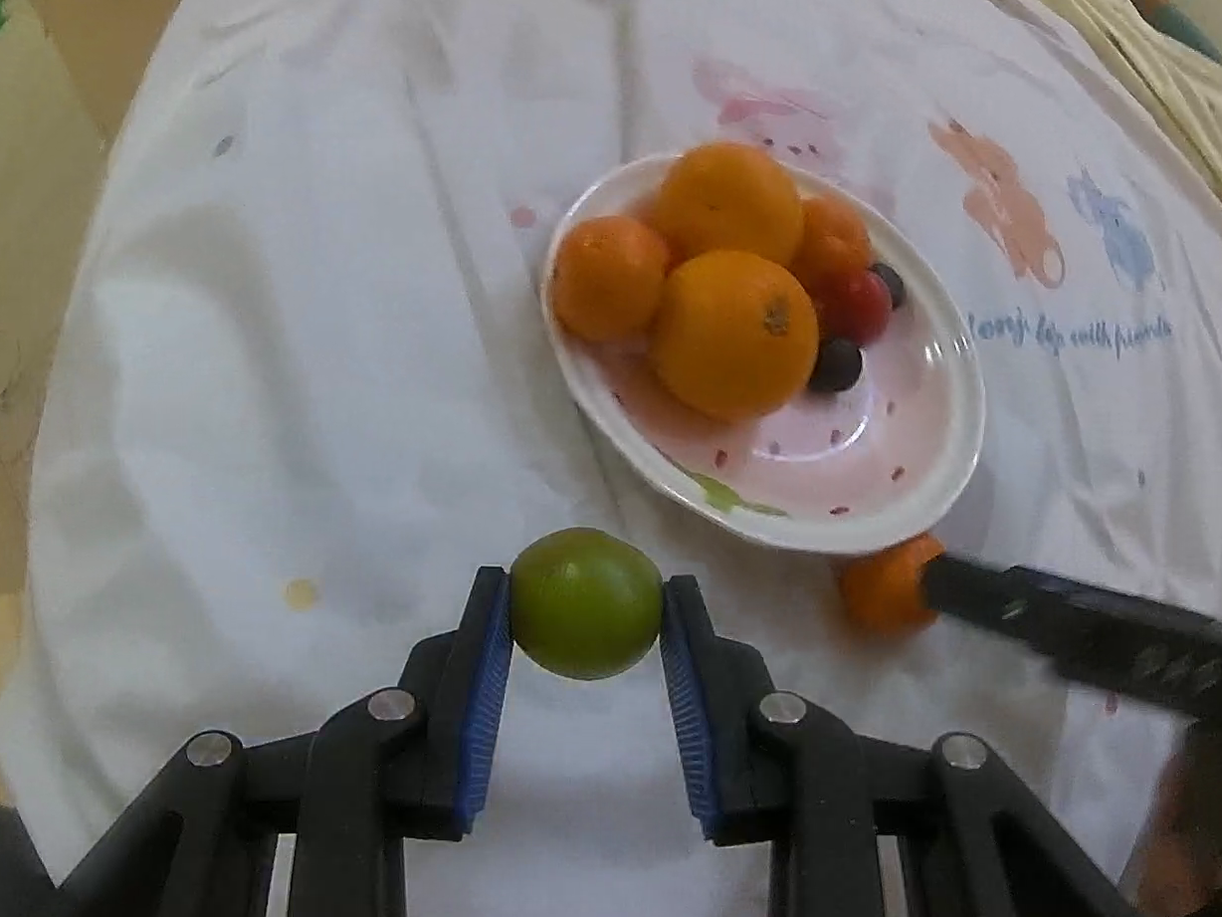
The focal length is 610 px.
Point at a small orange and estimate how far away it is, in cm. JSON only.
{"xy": [731, 351], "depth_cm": 19.5}
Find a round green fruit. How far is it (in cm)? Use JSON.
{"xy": [588, 598], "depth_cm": 11.3}
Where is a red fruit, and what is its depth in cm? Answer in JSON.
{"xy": [854, 302], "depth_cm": 23.8}
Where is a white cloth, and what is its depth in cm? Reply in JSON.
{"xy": [456, 10], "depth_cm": 28.4}
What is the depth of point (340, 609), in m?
0.17
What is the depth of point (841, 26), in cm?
36.2
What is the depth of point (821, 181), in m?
0.27
